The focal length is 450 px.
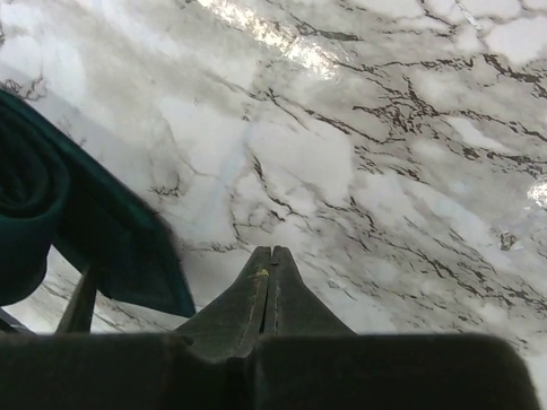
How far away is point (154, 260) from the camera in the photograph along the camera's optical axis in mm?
218

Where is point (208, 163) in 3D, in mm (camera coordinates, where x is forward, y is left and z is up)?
(181, 26, 17)

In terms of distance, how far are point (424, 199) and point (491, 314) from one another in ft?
0.169

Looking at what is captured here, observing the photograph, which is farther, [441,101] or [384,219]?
[384,219]

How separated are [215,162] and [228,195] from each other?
1.5 centimetres

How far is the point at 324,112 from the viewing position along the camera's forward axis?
14.9 cm

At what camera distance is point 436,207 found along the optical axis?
14.8cm

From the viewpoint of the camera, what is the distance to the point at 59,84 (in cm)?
19.7

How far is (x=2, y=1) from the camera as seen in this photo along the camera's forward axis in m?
0.188

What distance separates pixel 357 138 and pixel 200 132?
0.064 m

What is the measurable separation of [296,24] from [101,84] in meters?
0.093

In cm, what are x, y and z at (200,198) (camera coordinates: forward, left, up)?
(19.3, 3.1, 0.3)

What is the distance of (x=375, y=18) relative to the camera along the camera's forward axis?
0.127m

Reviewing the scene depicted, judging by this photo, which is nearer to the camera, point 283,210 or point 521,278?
point 521,278

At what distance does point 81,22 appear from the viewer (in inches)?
6.88

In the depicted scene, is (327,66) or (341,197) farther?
(341,197)

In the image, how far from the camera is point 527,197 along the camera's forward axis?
13.3 centimetres

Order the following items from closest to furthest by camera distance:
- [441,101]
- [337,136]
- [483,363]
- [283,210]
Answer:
[483,363] < [441,101] < [337,136] < [283,210]

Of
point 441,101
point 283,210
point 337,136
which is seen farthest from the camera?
point 283,210

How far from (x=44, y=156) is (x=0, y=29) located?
0.057 metres

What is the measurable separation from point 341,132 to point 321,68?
22mm

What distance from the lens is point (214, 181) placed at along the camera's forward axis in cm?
18.5

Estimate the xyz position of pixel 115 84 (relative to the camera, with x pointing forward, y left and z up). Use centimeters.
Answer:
(18.3, 6.4, 5.0)
